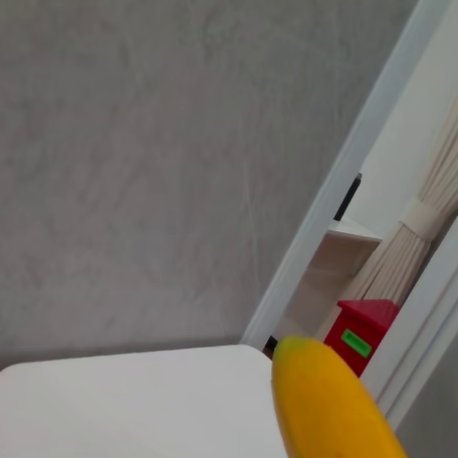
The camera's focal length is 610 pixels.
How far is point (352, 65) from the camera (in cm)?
69.7
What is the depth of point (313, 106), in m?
0.69
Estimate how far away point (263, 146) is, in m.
0.67
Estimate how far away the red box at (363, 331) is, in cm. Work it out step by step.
Real size ~ 14.3 cm
Opposite edges: (337, 316), (380, 341)
Apparent size = sqrt((380 - 337)**2 + (341 - 316)**2) = 50 px
Depth = focal length * real size / apparent size = 610 * 14.3 / 50 = 174.5 cm
